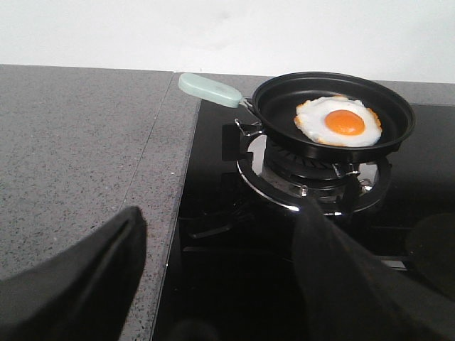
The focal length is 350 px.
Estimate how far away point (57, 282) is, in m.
0.070
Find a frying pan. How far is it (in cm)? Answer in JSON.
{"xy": [277, 97], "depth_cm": 42.3}
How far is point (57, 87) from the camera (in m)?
0.579
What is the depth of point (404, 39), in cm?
60.0
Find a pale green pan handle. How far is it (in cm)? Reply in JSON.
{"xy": [200, 87], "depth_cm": 34.7}
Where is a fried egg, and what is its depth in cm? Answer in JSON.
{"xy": [340, 121], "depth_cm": 35.8}
